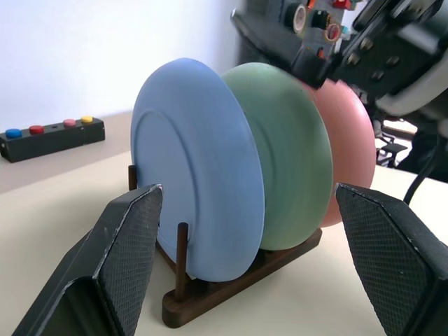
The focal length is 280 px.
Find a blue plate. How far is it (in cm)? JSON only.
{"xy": [193, 146], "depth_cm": 17.7}
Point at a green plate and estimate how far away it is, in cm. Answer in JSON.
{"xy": [287, 125], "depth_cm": 19.8}
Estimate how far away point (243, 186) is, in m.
0.170
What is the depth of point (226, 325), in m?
0.240
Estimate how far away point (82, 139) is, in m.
0.550
